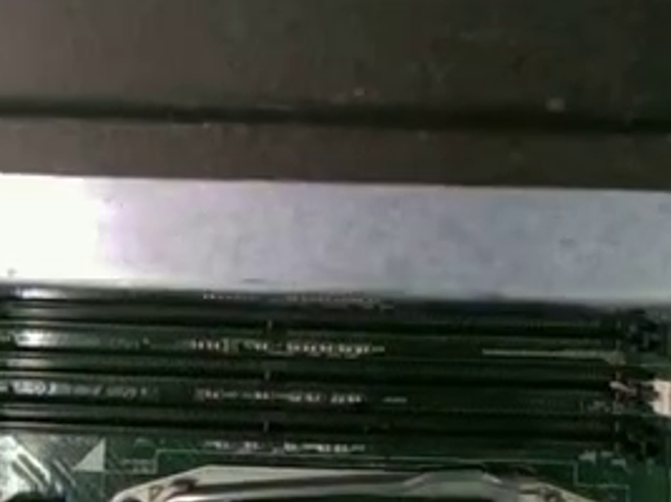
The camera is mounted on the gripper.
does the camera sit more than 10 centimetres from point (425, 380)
yes
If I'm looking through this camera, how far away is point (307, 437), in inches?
Estimated at 8.1 inches.
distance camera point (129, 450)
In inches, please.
It's roughly 8.3 inches from the lens.
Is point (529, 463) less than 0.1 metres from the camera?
no
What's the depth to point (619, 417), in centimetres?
That's 20.1 centimetres.
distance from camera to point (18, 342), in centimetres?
Close to 20.9 centimetres.
